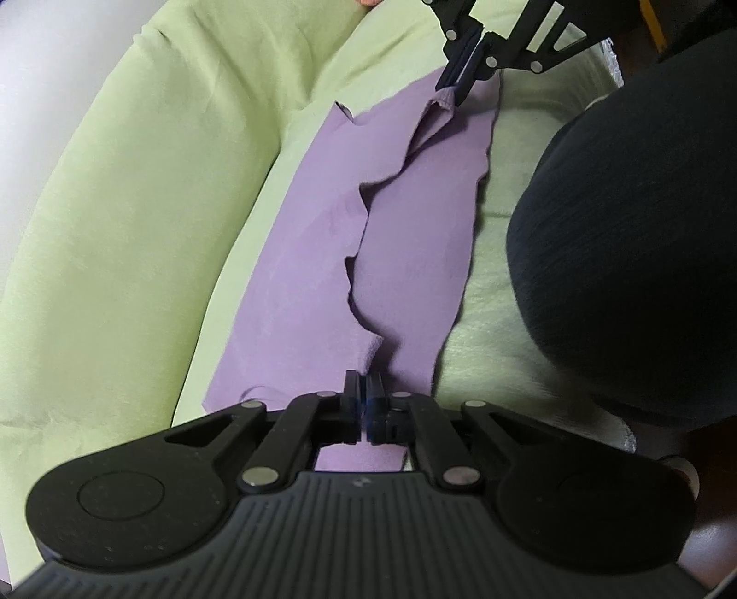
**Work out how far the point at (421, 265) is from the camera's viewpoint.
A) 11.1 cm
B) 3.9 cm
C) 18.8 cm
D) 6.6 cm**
C)

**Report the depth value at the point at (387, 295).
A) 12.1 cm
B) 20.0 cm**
B)

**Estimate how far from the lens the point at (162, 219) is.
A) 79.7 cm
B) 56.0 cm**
B)

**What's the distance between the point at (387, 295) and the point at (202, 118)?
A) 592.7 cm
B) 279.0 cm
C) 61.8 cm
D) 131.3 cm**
C)

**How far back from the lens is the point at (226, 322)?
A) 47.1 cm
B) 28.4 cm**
A)

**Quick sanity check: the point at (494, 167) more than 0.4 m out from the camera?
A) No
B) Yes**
A)

